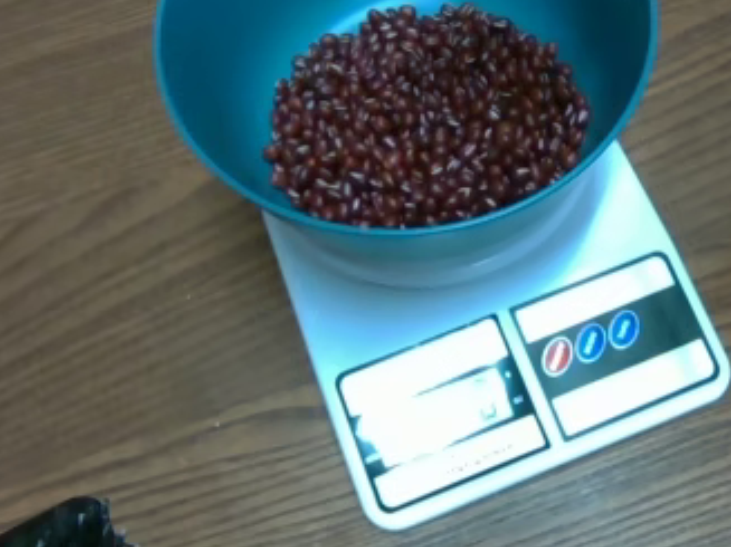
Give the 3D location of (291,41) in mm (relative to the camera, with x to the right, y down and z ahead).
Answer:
(-30, -97, 311)

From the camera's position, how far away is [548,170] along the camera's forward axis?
0.262 meters

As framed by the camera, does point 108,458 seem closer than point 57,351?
Yes

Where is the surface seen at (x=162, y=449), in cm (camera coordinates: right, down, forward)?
(-8.1, 7.2, 30.7)

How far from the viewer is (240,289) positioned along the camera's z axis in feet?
1.078

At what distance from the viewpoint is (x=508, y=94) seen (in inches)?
11.04

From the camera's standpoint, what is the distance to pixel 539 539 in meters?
0.269

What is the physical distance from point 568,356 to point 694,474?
0.068m

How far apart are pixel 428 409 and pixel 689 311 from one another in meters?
0.110

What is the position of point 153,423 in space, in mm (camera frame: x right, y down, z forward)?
(-86, 62, 312)

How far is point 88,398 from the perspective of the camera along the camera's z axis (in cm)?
32.1

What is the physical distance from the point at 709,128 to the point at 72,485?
316 millimetres

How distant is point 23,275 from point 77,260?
0.024 m

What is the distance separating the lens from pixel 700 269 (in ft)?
0.974

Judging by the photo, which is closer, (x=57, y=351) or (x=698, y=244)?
(x=698, y=244)

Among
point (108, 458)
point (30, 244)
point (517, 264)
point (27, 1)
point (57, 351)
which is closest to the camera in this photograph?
point (517, 264)

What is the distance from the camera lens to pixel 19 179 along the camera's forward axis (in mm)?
369

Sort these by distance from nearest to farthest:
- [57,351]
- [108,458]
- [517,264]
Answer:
[517,264] < [108,458] < [57,351]

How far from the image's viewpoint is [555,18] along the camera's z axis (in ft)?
0.961

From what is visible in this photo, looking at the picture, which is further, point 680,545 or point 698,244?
point 698,244

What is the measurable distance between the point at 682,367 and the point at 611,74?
4.54 inches

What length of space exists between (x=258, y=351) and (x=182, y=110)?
11.3 centimetres

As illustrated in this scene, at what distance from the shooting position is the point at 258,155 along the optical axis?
0.293 metres
